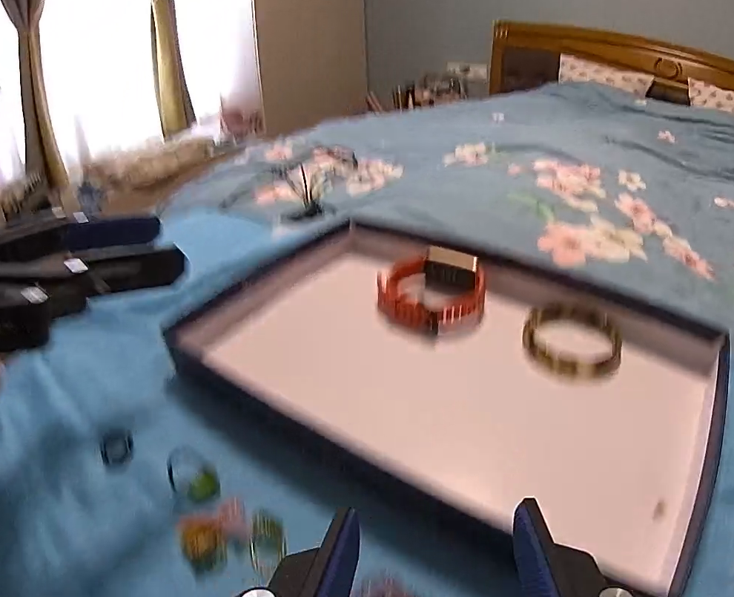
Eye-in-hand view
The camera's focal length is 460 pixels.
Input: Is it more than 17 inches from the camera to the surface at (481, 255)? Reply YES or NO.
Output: NO
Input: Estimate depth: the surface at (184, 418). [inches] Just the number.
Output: 9.5
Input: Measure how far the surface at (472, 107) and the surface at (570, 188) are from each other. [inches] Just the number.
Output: 41.4
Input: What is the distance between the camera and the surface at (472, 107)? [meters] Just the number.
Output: 1.540
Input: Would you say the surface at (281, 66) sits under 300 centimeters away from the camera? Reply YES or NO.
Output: YES
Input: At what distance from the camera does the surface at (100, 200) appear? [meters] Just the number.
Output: 1.882
